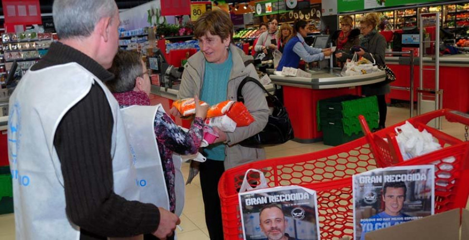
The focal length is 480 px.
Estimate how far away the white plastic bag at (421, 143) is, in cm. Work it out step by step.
Edge pixels: (400, 152), (437, 139)
Physical size: about 15.8 cm
Apparent size = sqrt((437 - 400)^2 + (152 - 139)^2) = 39 px
Depth = focal length * physical size / apparent size = 480 * 15.8 / 39 = 194.5 cm
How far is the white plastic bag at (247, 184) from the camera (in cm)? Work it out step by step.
Edge pixels: (240, 186), (268, 186)
Physical size: about 11.3 cm
Apparent size = 268 - 240 = 28 px
Depth = focal length * physical size / apparent size = 480 * 11.3 / 28 = 193.7 cm
